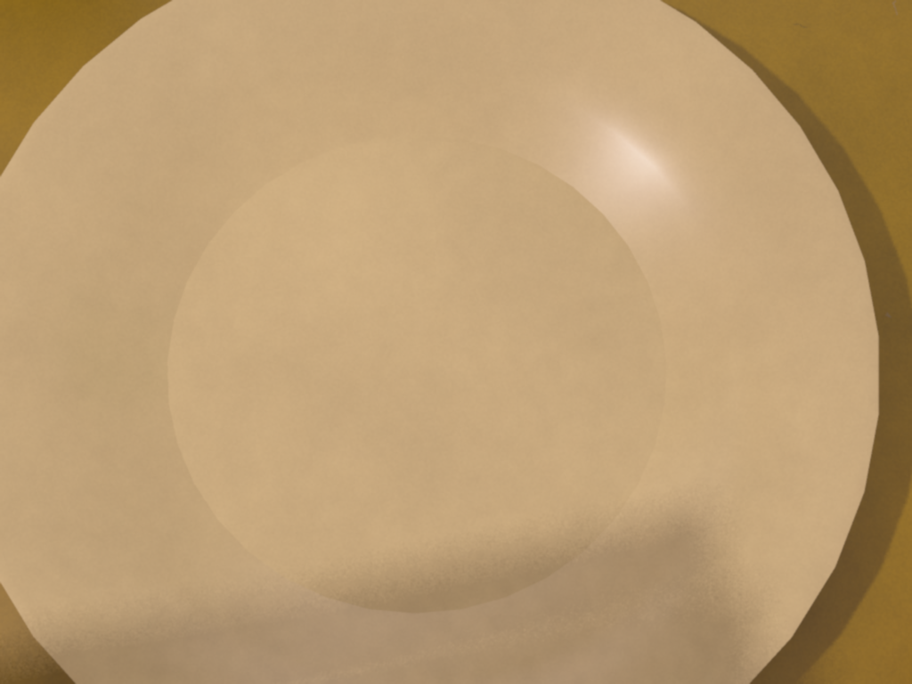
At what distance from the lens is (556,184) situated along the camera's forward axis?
0.348 m

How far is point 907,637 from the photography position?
0.320 m

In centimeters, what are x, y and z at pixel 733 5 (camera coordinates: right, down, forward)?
(7.0, -8.5, 36.8)

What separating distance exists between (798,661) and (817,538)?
0.106 ft

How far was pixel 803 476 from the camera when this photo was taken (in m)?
0.312

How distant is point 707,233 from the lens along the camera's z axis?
33.7cm

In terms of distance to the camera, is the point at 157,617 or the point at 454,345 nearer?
the point at 157,617

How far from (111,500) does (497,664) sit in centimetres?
9.0

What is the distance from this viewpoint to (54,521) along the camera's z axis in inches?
12.13

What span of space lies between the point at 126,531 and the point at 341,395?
0.056 metres

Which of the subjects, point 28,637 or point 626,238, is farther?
point 626,238

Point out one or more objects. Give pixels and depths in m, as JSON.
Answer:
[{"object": "plate", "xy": [425, 351], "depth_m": 0.335}]

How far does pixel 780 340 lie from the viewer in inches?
12.80

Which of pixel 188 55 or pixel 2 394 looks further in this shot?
pixel 188 55

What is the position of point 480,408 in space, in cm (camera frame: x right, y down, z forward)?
(0.6, 1.5, 33.1)

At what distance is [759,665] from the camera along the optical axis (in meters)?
0.295

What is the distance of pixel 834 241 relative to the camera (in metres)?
0.324

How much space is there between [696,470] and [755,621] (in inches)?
1.49
